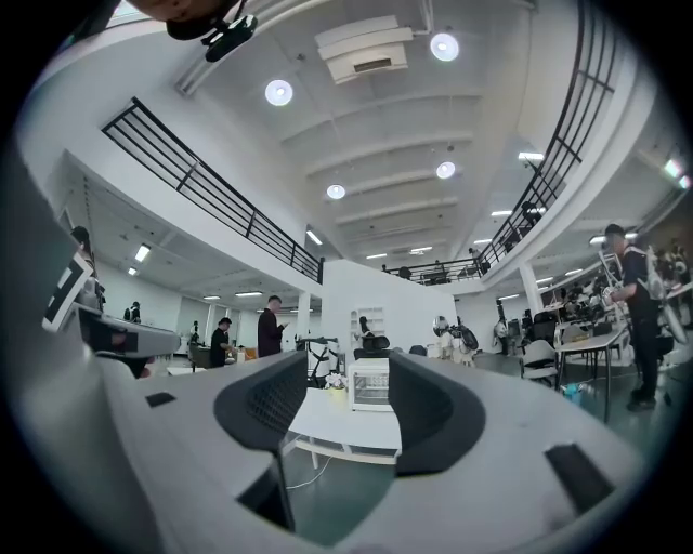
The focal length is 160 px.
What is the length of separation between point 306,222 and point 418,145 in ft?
15.449

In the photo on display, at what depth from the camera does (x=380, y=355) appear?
1.682 m

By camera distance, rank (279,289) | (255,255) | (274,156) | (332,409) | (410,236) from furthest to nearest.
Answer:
(410,236), (279,289), (274,156), (255,255), (332,409)

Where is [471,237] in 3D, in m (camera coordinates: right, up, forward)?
(6.752, 1.894, 7.519)

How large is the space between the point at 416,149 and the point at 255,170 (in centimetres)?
505.0

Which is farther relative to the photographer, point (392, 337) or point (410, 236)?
point (410, 236)

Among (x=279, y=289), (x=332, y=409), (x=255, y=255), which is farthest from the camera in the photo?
(x=279, y=289)

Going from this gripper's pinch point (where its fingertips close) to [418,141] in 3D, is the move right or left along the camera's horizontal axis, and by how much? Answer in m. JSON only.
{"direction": "right", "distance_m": 2.256}

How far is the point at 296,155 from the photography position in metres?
4.576

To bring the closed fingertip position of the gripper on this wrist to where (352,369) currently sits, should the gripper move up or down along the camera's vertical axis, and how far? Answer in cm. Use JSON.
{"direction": "down", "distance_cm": 49.6}

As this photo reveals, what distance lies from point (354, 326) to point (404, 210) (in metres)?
5.624

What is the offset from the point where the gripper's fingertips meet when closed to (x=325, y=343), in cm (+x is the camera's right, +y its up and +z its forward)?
(-51.5, -166.5, 362.6)

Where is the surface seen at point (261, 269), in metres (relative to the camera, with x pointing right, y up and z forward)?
(-1.812, 0.051, 3.231)

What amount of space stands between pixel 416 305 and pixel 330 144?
5575mm

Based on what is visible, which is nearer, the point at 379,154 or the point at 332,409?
the point at 332,409

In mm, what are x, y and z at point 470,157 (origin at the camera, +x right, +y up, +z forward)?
(4307, 4020, 4178)

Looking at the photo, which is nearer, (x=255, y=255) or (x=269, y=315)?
(x=269, y=315)

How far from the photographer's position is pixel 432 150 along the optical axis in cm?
440.6

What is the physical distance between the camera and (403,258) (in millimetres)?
10282

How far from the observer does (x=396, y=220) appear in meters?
7.746

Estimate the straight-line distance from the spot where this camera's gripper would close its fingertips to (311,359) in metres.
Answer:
3.959

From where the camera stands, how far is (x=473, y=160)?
13.515 feet

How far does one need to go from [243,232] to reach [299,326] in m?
2.831

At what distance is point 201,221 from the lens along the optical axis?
201.4 cm

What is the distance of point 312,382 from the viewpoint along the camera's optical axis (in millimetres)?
1951

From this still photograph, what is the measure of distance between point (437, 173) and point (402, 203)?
3.072m

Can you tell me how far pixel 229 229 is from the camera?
2532 mm
